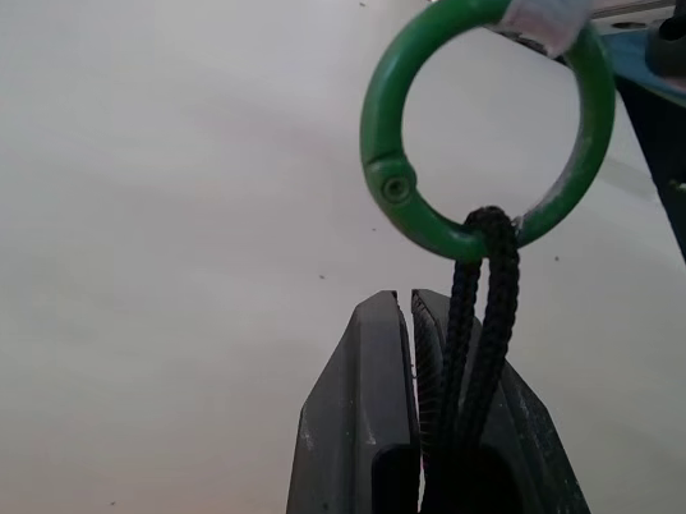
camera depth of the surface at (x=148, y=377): 5 inches.
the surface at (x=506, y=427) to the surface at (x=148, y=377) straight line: 4 inches.
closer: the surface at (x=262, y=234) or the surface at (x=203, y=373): The surface at (x=203, y=373).
